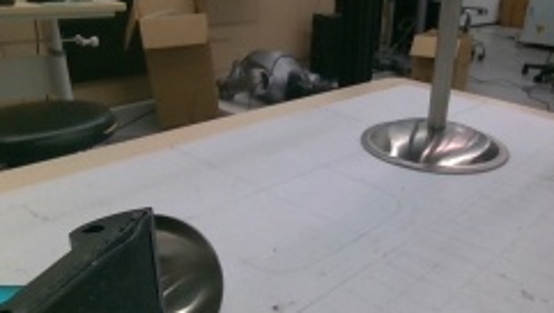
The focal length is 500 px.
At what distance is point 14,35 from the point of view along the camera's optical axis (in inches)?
83.26

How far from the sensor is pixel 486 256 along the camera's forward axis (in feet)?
1.020

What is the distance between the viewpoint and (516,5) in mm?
4491

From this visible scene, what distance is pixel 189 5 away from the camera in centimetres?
272.4

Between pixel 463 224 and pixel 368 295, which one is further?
pixel 463 224

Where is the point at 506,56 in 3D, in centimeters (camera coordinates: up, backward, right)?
(92.5, -446.5, 211.9)

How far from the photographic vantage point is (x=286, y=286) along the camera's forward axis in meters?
0.286

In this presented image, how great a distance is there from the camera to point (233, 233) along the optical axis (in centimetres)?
34.2

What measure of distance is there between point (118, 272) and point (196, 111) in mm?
2439

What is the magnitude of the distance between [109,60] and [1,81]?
0.886 metres

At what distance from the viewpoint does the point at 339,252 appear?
0.319m

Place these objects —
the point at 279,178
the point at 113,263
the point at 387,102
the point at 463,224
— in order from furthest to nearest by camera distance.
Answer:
the point at 387,102 → the point at 279,178 → the point at 463,224 → the point at 113,263

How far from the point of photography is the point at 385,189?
40.5cm

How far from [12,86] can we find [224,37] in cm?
143.9

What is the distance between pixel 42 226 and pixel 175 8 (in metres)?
2.495

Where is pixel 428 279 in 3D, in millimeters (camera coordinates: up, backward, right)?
(-74, -289, 92)

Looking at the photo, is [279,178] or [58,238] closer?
[58,238]

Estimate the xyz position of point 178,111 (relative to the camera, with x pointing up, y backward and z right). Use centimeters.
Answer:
(20.4, -246.0, -45.4)

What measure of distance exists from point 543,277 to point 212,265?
0.203 m

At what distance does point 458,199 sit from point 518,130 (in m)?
0.218

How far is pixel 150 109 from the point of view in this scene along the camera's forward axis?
109.53 inches

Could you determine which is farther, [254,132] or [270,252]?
[254,132]

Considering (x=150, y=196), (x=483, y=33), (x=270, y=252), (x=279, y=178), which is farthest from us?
(x=483, y=33)
